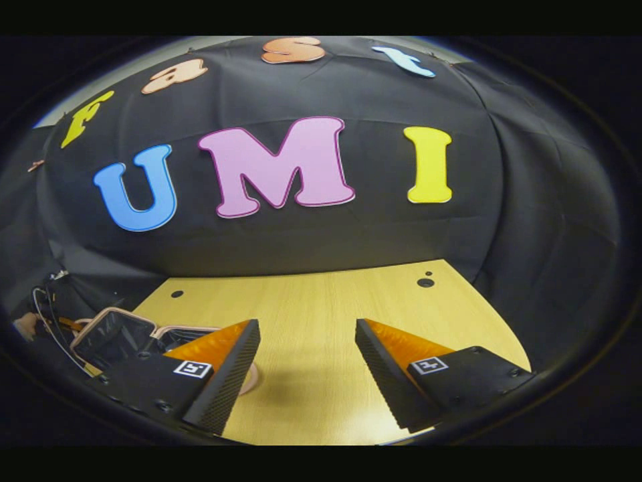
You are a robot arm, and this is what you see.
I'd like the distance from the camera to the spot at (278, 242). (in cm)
About 54 cm from the camera.
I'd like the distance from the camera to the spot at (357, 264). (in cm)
About 61 cm from the camera.
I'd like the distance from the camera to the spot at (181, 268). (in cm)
About 56 cm from the camera.
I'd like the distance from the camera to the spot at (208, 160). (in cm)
About 38 cm from the camera.
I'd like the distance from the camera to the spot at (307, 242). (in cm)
About 55 cm from the camera.
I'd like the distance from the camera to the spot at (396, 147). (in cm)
About 41 cm from the camera.
